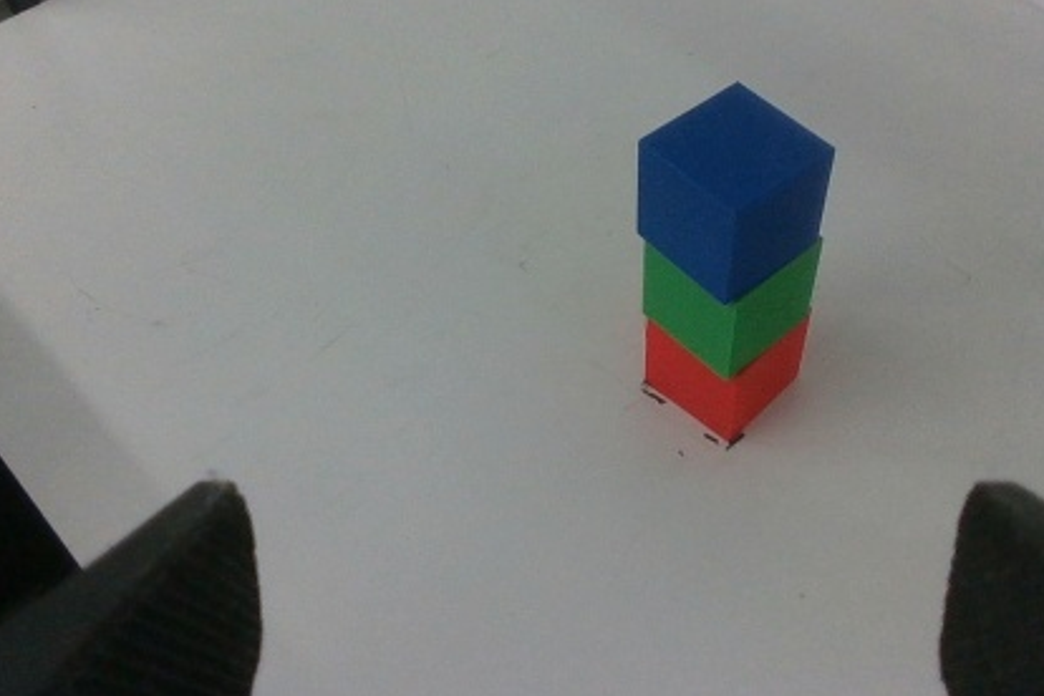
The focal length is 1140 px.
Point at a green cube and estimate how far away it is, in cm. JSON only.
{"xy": [727, 334], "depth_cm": 44.2}
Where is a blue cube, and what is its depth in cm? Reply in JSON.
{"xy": [732, 162], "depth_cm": 39.9}
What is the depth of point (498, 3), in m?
0.711
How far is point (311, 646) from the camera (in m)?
0.443
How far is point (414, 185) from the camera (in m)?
0.607
